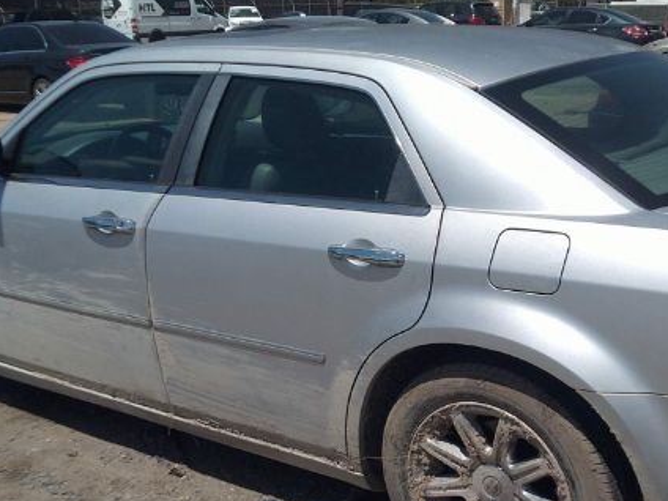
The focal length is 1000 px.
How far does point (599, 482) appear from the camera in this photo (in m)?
2.67

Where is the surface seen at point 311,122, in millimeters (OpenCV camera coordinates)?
(-73, -429, 3437)

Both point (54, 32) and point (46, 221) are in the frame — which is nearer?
point (46, 221)

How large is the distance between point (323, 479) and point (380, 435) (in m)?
0.79

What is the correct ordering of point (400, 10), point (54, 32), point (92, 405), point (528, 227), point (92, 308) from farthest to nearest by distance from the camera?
point (400, 10) → point (54, 32) → point (92, 405) → point (92, 308) → point (528, 227)

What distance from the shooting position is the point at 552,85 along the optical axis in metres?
3.24

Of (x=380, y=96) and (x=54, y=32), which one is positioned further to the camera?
(x=54, y=32)

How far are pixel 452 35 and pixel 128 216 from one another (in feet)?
4.47

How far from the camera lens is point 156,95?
3.96m

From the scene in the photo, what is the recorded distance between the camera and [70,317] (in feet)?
13.1

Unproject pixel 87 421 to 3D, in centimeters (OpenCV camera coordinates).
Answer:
(-113, 79, 464)

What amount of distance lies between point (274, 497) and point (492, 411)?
1268 millimetres

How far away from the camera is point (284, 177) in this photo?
3.42 metres

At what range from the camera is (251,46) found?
3715mm

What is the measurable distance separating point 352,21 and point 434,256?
3201 millimetres

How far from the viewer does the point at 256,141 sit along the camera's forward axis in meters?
3.55

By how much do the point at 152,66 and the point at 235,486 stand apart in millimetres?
1648

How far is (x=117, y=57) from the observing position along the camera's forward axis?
4163 mm

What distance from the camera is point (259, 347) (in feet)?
11.0

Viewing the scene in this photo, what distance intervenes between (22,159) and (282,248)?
5.15 feet

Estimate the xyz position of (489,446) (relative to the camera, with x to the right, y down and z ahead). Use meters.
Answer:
(0.46, 0.58, 2.93)

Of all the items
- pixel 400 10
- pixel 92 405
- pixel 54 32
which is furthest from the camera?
pixel 400 10

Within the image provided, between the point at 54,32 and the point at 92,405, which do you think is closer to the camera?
the point at 92,405
